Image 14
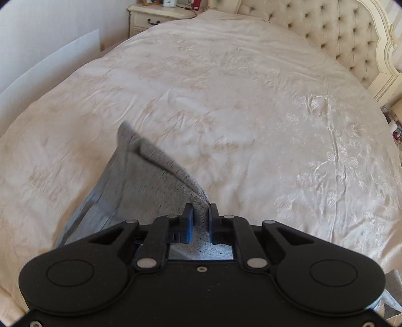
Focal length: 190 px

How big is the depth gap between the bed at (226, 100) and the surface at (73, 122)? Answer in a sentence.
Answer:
The distance from the camera to the bed at (226, 100) exceeds that to the surface at (73, 122) by 156 mm.
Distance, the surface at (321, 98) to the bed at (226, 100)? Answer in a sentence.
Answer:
Going straight from the surface at (321, 98) to the bed at (226, 100) covers 572 mm.
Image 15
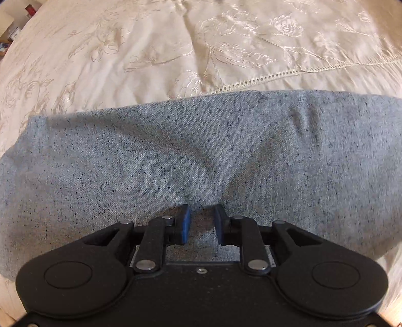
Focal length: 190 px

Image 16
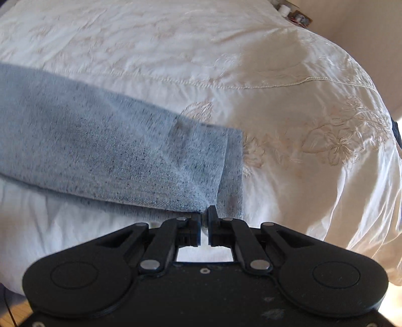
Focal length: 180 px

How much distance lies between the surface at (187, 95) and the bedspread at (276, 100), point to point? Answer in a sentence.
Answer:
Measured point to point, the surface at (187, 95) and the bedspread at (276, 100) are 146 mm apart.
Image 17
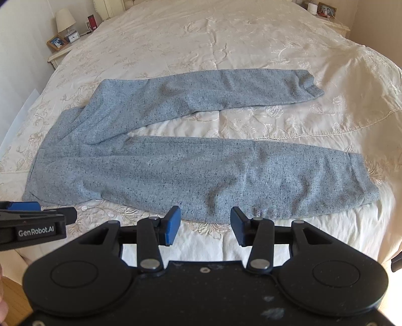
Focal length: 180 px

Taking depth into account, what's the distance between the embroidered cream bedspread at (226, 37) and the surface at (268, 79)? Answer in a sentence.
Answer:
Taking depth into account, the embroidered cream bedspread at (226, 37) and the surface at (268, 79) are 344 mm apart.
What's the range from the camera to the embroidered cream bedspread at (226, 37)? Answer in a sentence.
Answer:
The picture puts the embroidered cream bedspread at (226, 37) at a depth of 654 mm.
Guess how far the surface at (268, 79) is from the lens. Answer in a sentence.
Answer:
The depth of the surface at (268, 79) is 486 mm.
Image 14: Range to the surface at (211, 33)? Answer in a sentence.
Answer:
Measured from the camera, the surface at (211, 33) is 734 mm away.
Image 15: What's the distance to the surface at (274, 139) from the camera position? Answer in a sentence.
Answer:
The range from the camera to the surface at (274, 139) is 156 mm.
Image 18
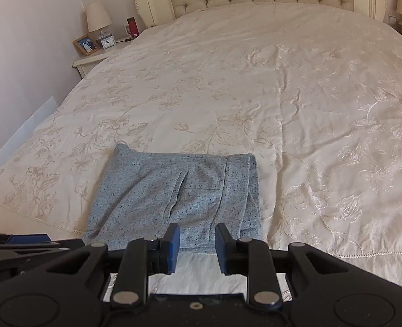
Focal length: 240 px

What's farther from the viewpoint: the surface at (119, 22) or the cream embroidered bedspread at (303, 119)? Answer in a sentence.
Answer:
Between the cream embroidered bedspread at (303, 119) and the surface at (119, 22), the one that lies farther from the camera is the surface at (119, 22).
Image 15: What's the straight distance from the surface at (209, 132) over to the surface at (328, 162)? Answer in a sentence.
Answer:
The actual distance between the surface at (209, 132) and the surface at (328, 162) is close to 116 mm.
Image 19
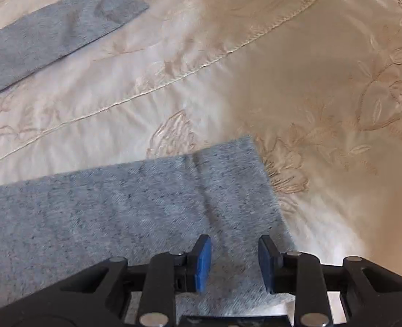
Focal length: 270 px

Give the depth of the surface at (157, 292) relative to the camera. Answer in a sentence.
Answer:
The surface at (157, 292) is at a depth of 69 mm.
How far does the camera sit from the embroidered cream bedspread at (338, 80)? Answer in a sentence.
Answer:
The z-distance from the camera to the embroidered cream bedspread at (338, 80) is 196 mm.
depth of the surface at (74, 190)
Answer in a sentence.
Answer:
From the lens, the surface at (74, 190) is about 202 mm away.
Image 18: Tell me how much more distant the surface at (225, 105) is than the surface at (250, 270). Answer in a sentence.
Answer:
Depth-wise, the surface at (225, 105) exceeds the surface at (250, 270) by 542 mm.
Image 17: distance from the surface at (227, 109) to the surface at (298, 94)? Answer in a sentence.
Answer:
The distance from the surface at (227, 109) to the surface at (298, 94) is 217 mm.
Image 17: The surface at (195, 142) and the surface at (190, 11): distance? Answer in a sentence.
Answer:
The segment joining the surface at (195, 142) and the surface at (190, 11) has a length of 1104 mm.
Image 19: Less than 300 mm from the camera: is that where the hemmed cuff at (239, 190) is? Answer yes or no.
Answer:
Yes.
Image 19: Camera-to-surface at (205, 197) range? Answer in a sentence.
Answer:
The surface at (205, 197) has a depth from the camera of 196 mm.
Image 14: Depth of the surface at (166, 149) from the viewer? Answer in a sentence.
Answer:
The range from the camera to the surface at (166, 149) is 379 mm.
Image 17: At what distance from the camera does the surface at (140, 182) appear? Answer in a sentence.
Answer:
The camera's distance to the surface at (140, 182) comes out to 329 mm.
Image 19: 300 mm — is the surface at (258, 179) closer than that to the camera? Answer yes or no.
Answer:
Yes.
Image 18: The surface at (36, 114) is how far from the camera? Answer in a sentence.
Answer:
The surface at (36, 114) is at a depth of 1412 mm.
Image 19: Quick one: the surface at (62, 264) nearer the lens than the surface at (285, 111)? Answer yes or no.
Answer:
Yes.
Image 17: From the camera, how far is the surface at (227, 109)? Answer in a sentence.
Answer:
The camera's distance to the surface at (227, 109) comes out to 433 mm.
